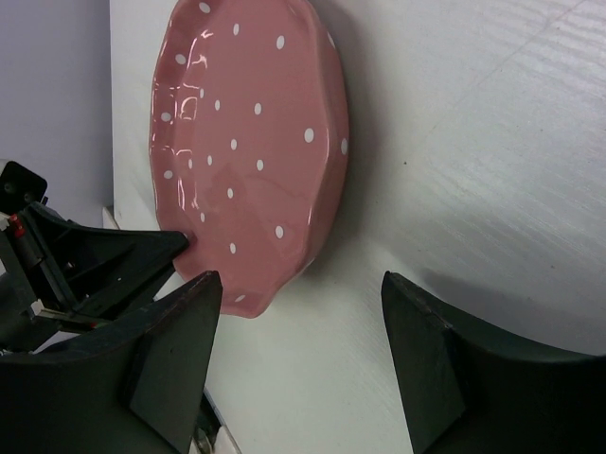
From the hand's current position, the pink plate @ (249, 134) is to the left.
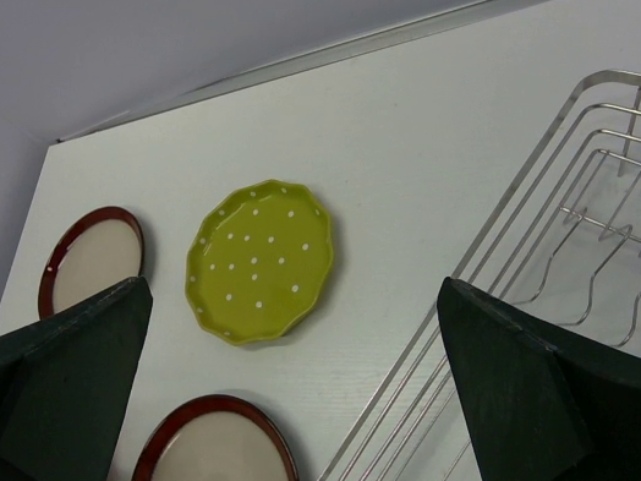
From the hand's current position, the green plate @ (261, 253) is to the left.
